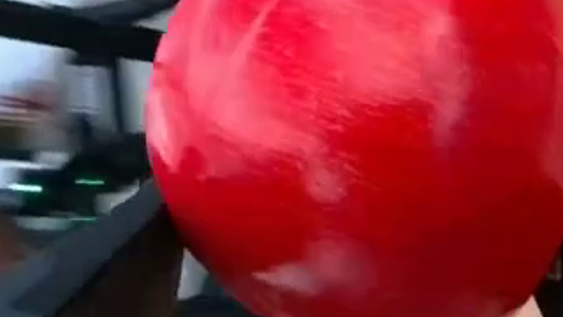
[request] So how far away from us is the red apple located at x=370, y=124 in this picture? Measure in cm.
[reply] 7.5
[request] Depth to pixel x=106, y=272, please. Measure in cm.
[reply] 7.3
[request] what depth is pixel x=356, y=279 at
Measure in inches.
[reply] 3.3
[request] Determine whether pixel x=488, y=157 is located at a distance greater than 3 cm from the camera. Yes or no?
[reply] yes
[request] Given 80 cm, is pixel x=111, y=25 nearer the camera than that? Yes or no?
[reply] yes
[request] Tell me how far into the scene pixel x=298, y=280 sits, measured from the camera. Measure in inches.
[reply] 3.4
